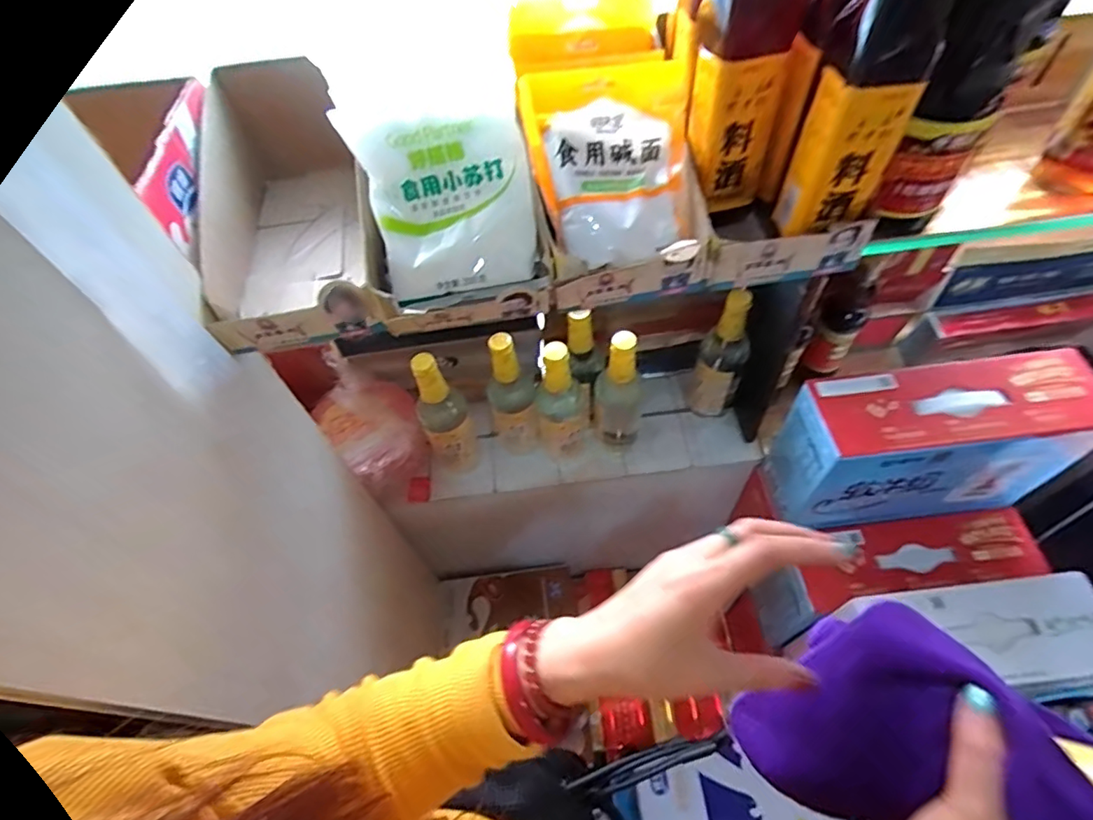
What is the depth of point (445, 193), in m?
0.431
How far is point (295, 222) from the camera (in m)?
0.397
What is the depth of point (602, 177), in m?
0.438
